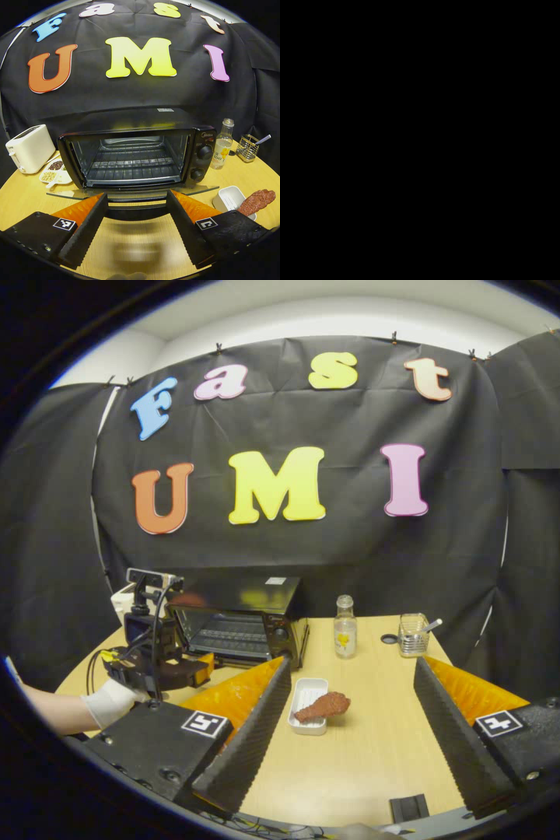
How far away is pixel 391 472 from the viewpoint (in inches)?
29.81

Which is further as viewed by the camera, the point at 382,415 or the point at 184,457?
the point at 184,457

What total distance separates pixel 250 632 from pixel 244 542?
39.2 cm

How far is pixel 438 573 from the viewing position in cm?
80.4

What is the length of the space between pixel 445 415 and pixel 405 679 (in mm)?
1020

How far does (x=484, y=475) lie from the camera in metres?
0.654

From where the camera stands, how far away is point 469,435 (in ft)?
2.074

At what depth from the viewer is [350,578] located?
0.879 m

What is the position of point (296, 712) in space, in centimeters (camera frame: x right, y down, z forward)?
(1.0, 31.9, 38.5)

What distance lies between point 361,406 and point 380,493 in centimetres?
39.9

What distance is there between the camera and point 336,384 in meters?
0.721

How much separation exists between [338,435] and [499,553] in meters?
0.828

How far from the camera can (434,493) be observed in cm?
73.8

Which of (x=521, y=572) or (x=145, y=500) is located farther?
(x=145, y=500)

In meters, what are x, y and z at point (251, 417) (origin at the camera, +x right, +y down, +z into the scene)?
(-0.153, -0.612, 0.816)

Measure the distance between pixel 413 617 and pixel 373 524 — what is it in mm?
393

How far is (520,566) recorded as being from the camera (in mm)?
585

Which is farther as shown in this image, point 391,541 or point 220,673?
point 391,541

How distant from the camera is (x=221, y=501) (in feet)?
2.995

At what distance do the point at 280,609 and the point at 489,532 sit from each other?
2.770 feet

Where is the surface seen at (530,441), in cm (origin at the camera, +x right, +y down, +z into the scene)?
(79.7, -49.4, 42.1)
